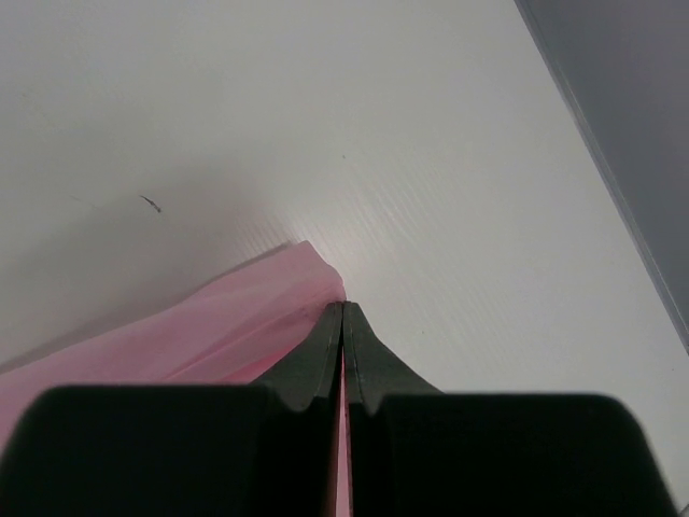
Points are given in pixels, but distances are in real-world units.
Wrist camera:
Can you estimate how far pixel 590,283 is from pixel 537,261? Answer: about 5.3 cm
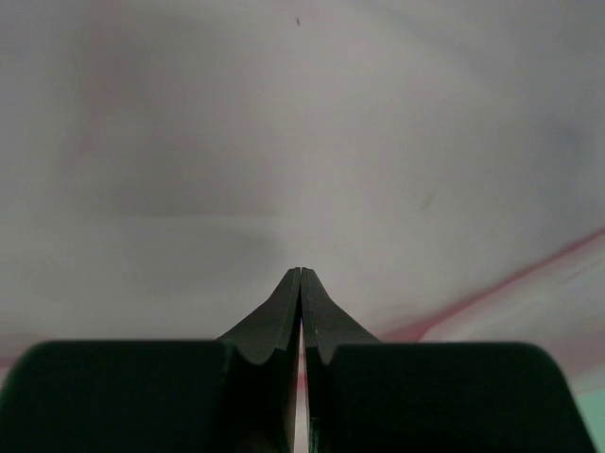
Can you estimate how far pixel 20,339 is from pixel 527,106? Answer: about 27.1 cm
